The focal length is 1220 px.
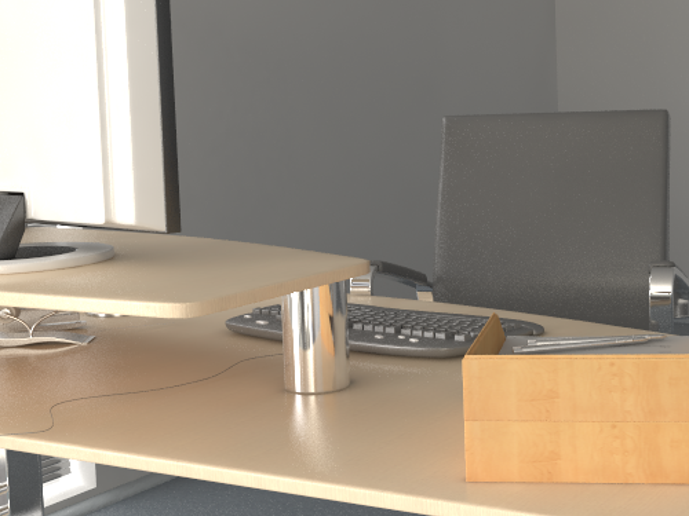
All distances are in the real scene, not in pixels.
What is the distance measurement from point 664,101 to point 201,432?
463 cm

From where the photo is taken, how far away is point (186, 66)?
370cm

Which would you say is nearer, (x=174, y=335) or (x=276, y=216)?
(x=174, y=335)

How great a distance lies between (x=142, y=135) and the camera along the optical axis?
145 cm

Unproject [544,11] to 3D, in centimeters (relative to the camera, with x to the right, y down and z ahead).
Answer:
(96, -118, 573)

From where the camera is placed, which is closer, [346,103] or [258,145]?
[258,145]

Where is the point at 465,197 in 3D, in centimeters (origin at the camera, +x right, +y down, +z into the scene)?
(25, -13, 255)

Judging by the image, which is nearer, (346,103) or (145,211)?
(145,211)

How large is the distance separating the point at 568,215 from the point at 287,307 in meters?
1.11

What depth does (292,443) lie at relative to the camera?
128 centimetres

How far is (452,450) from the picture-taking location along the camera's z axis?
1.22 metres

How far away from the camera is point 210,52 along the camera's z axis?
379 centimetres

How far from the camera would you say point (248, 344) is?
1821 millimetres

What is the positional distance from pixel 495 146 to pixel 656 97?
3287mm

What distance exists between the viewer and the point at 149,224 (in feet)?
4.79

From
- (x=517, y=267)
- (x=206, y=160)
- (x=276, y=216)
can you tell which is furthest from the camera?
(x=276, y=216)

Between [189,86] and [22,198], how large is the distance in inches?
85.9

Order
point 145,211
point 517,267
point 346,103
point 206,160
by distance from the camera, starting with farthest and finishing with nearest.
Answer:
point 346,103 → point 206,160 → point 517,267 → point 145,211

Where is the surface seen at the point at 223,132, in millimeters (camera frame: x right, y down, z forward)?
(-374, -393, 3857)

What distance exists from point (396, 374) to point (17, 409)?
455mm

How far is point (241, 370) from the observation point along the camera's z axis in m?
1.65

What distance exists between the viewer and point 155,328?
200cm

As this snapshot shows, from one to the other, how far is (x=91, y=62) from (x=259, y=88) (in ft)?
8.39
